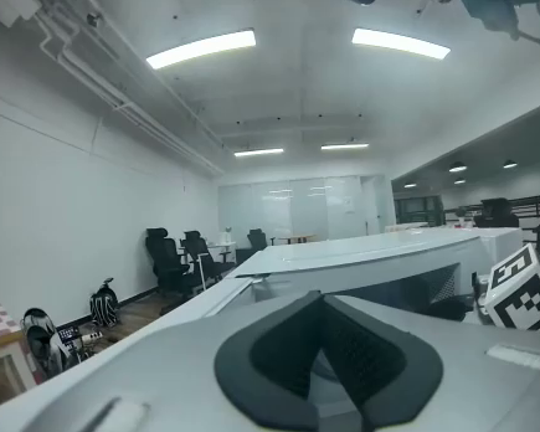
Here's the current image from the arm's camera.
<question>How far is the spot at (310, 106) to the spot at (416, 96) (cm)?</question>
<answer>261</answer>
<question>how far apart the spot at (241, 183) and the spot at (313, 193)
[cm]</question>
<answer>235</answer>
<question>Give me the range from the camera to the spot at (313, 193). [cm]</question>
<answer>568</answer>
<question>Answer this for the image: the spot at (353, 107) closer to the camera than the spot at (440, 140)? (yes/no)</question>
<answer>No.</answer>
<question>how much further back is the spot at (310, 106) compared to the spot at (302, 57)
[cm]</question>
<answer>149</answer>
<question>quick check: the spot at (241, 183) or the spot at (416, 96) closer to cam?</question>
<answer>spot at (416, 96)</answer>
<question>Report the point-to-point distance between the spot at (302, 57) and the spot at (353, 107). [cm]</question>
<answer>210</answer>
